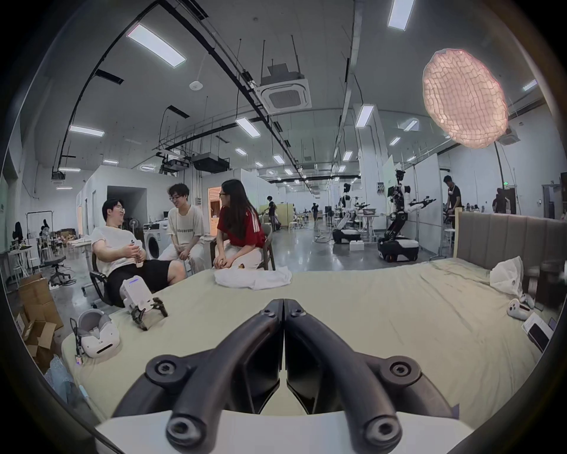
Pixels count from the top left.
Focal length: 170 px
Work out whether the spot at pixel 189,121 or the spot at pixel 156,267 is the more distant one. Answer in JSON.
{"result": "spot at pixel 189,121"}
Let me know the depth of the spot at pixel 359,236. (in feet) Round it. Answer in JSON.
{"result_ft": 12}
Range to the spot at pixel 202,197 (feet)? Round it. Answer in JSON.
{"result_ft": 24}
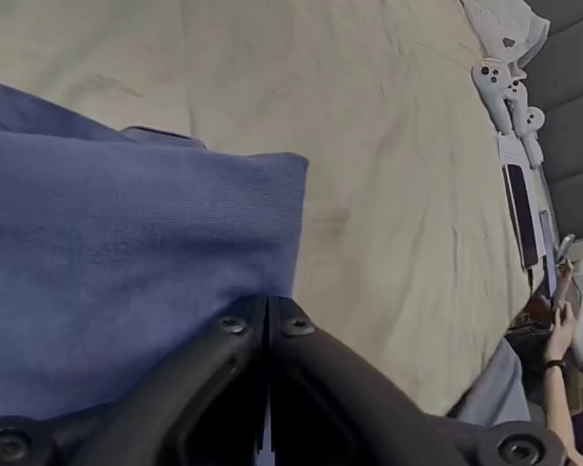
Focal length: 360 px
Work out whether the spot at pixel 307,213 or the spot at pixel 96,91 is the more distant one. Answer in JSON.
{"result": "spot at pixel 307,213"}
Range to the spot at pixel 537,222 (feet)? Round it. Answer in JSON.
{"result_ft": 2}
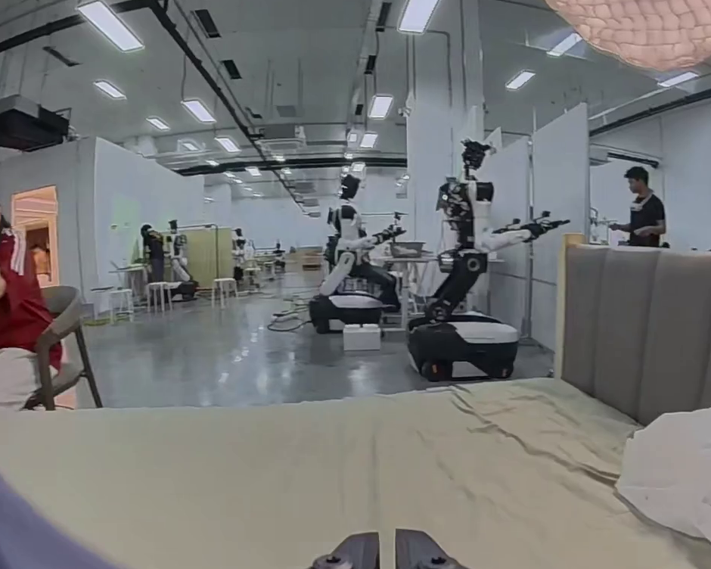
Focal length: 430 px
Work out whether the spot at pixel 268,351 or the spot at pixel 640,329 is the more distant one. Answer in JSON.
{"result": "spot at pixel 268,351"}
Range to the spot at pixel 267,318 (feet)? Round it. Answer in JSON.
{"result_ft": 17}
